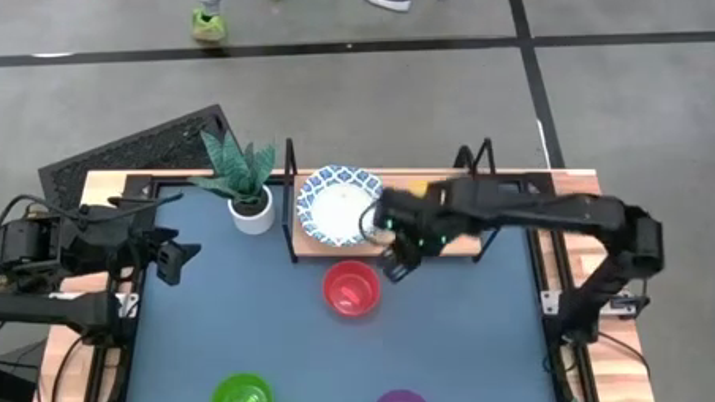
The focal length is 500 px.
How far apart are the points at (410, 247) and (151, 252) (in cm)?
41.4
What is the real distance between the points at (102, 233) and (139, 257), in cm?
12.0
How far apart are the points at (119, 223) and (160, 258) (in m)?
0.09
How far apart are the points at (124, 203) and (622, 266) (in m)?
0.72
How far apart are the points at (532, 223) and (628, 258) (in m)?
0.13
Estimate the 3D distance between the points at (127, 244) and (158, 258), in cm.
5.2
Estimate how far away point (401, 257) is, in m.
0.83
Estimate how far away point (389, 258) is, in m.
0.82
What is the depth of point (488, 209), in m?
0.66
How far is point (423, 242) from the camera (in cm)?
79.6
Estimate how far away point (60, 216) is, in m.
0.69
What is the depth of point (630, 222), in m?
0.69
